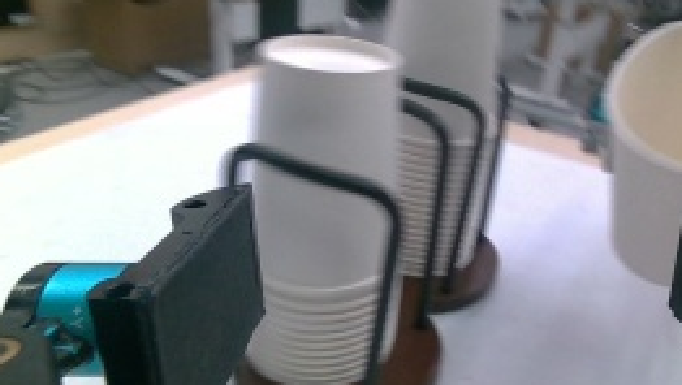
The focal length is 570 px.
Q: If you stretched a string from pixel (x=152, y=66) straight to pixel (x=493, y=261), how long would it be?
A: 256.0 centimetres
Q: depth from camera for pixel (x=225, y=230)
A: 9.1 centimetres
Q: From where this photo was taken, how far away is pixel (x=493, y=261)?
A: 36.4 centimetres
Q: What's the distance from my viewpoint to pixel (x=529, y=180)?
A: 50.6 centimetres
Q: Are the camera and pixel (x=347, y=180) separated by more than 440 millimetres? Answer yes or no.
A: no
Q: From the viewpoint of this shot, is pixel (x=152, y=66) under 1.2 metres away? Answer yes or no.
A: no
